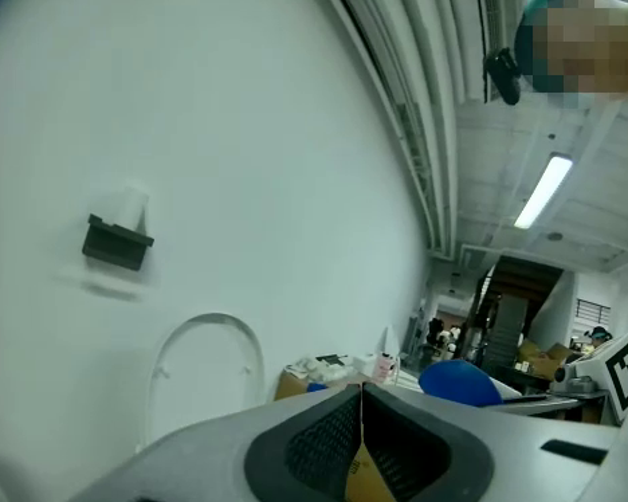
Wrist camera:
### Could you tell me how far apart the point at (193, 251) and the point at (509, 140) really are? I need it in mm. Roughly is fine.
2357 millimeters

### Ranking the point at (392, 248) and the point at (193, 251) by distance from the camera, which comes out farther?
The point at (392, 248)

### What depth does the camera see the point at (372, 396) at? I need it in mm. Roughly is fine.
80 millimeters

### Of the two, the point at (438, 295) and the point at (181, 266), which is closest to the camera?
The point at (181, 266)

